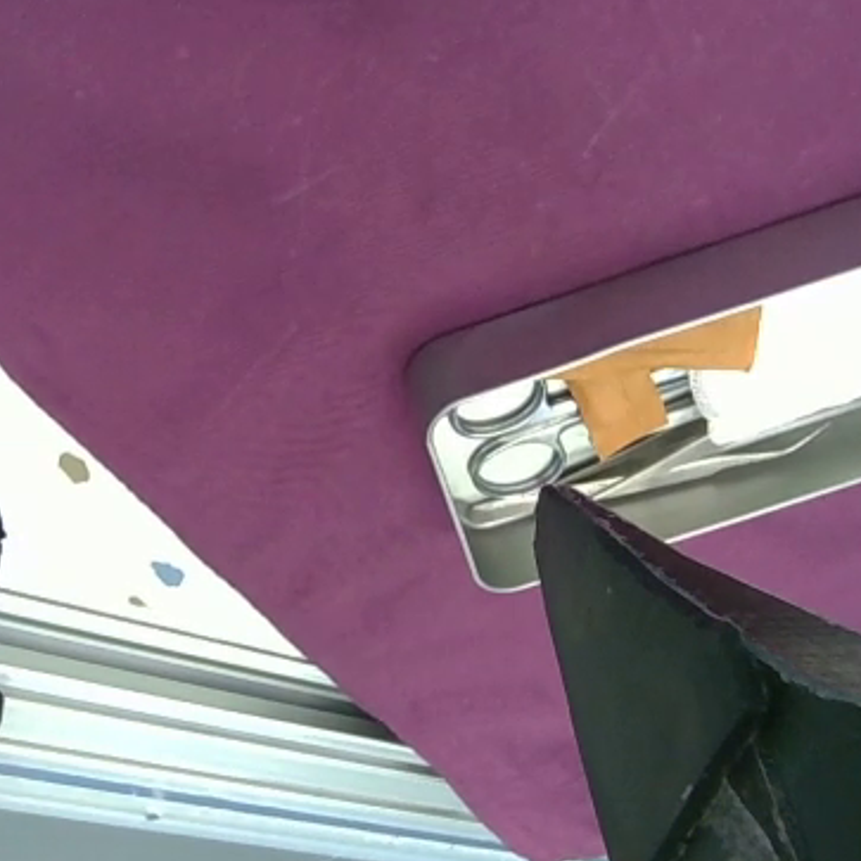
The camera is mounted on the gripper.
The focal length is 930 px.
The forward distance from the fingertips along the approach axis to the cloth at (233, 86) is 11.1 cm.
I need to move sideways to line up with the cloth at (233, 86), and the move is 1.1 cm to the left.
